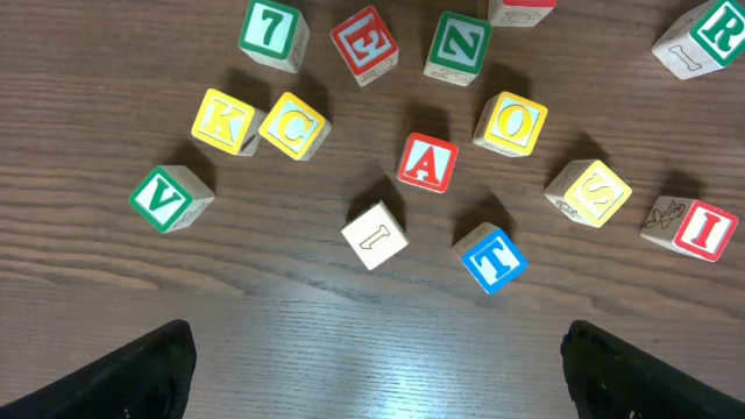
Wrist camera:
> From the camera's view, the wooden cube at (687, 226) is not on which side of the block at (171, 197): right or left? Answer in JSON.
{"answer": "left"}
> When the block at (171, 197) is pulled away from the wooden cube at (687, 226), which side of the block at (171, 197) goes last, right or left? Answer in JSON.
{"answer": "right"}
